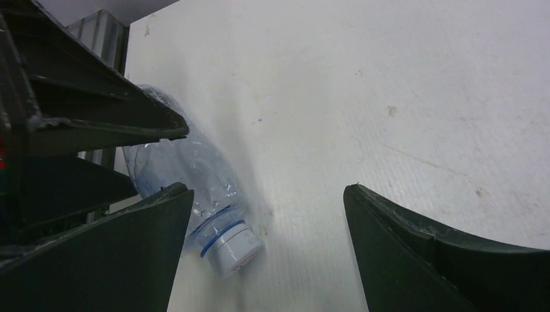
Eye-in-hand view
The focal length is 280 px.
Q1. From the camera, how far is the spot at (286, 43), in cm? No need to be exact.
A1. Its depth is about 25 centimetres.

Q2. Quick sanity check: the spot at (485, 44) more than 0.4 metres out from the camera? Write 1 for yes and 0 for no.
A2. 0

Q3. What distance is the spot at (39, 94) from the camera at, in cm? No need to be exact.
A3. About 11 centimetres.

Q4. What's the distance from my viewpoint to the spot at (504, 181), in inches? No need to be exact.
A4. Approximately 6 inches.

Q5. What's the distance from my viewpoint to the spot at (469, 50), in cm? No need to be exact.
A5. About 19 centimetres.

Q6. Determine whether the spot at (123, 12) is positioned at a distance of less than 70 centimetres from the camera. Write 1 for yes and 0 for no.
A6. 1

